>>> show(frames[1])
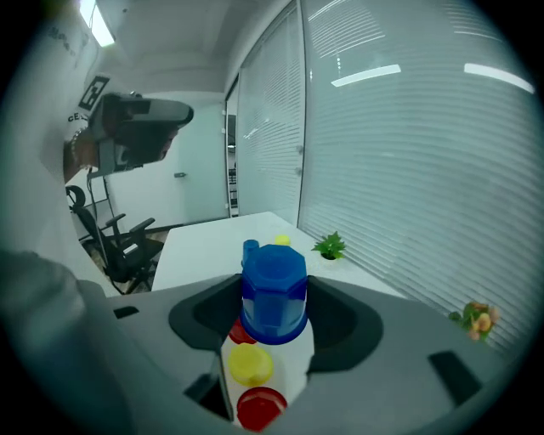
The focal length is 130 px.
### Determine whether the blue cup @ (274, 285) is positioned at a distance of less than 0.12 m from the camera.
yes

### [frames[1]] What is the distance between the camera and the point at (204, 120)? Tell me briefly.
Roughly 1.75 m.

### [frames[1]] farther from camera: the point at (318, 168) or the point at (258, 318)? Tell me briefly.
It's the point at (318, 168).

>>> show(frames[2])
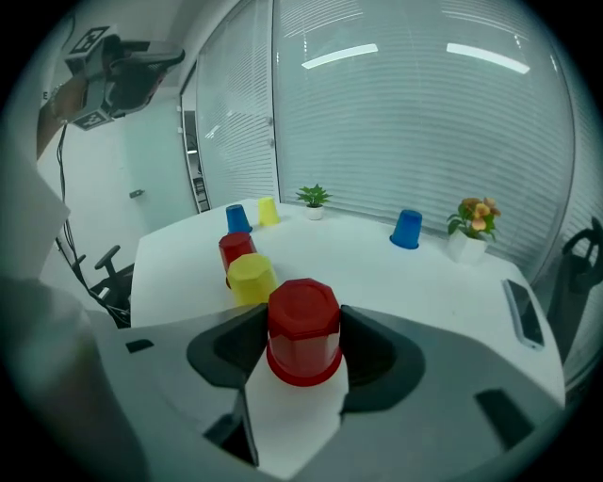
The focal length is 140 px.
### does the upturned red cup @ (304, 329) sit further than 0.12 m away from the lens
no

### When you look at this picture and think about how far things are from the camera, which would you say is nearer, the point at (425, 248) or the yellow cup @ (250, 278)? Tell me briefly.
The yellow cup @ (250, 278) is closer to the camera.

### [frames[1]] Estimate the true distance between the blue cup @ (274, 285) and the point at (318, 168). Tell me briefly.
Around 0.49 m, point to point.

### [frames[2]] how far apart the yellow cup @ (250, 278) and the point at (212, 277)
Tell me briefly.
~0.16 m

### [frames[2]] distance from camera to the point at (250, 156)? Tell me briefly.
Estimated at 0.68 m.

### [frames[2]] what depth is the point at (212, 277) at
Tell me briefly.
Close to 0.24 m.

